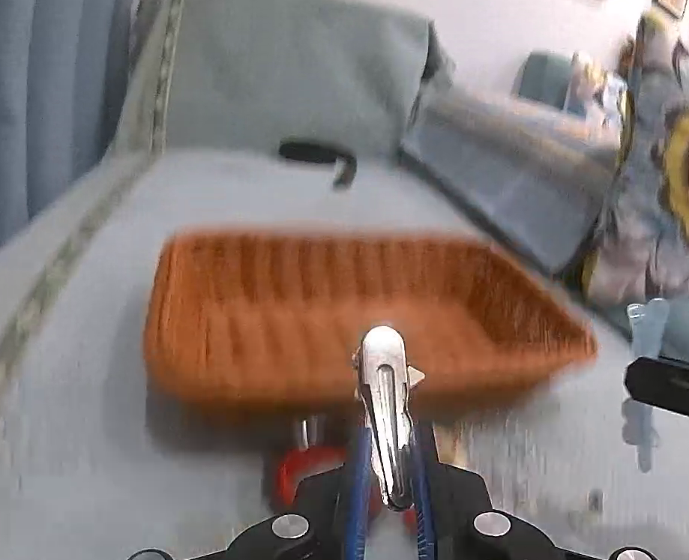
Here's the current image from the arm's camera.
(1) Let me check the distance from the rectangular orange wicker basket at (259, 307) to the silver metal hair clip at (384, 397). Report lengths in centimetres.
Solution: 25.8 cm
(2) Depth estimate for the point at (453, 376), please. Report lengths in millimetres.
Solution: 240 mm
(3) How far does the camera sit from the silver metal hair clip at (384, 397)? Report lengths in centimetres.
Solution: 13.2 cm
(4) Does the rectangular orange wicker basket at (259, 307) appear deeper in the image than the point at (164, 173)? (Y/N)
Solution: N
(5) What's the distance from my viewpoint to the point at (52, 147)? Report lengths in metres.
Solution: 0.717 m
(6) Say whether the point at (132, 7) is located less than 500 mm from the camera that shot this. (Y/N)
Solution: N
